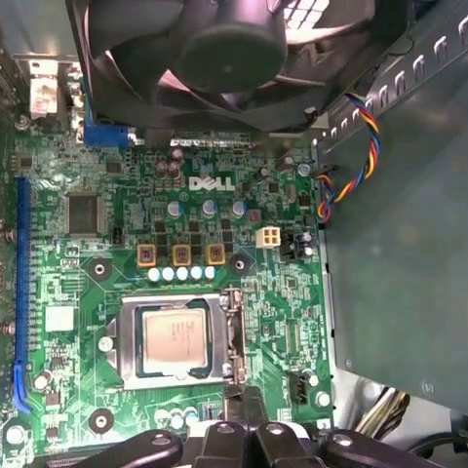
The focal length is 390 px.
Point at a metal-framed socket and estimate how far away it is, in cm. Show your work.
Location: (128, 375)
Edges: (117, 344), (230, 336)
Size in pixels = sqrt((230 - 117)**2 + (344 - 336)**2) = 113 px
Physical size ~ 5.9 cm
Depth = focal length * physical size / size in pixels = 390 * 5.9 / 113 = 20.4 cm
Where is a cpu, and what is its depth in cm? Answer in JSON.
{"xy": [175, 340], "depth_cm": 19.8}
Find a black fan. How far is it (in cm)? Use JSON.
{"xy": [227, 48], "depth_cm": 11.5}
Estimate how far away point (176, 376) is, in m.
0.197
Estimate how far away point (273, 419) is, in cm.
20.8
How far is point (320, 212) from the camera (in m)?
0.230
